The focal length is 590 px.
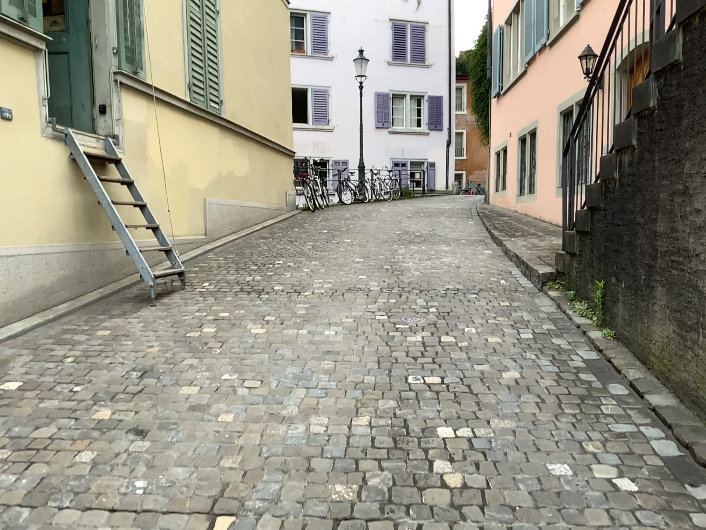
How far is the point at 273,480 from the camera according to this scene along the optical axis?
7.73ft

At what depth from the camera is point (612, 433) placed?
274 cm

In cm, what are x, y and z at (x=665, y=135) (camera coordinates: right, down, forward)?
(170, -70, 315)

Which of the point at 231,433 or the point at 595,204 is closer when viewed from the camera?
the point at 231,433

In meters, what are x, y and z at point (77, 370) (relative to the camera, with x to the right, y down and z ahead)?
(-1.60, 0.62, 3.47)

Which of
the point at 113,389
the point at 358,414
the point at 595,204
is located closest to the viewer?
the point at 358,414

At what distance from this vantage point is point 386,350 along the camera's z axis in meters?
3.79

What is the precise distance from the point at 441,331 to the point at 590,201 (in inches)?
57.4

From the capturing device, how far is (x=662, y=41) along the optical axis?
3.12 metres

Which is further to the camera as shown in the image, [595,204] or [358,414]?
[595,204]

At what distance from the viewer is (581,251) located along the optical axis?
4523 mm

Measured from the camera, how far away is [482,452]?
2576mm

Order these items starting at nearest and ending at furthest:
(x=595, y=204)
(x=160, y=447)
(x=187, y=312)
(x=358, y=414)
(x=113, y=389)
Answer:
(x=160, y=447)
(x=358, y=414)
(x=113, y=389)
(x=595, y=204)
(x=187, y=312)

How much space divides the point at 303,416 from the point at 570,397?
1.42m

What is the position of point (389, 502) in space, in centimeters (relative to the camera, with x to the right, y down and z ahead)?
(16, 90, 222)

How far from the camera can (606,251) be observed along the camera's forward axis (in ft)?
13.1

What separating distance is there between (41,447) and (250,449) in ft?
3.07

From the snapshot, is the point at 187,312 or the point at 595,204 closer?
the point at 595,204

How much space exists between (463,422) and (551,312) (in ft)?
7.04

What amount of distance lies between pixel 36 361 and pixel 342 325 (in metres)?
2.01

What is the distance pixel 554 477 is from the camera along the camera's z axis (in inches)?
94.2

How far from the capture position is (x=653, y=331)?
327 cm

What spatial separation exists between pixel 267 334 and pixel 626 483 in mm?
2463
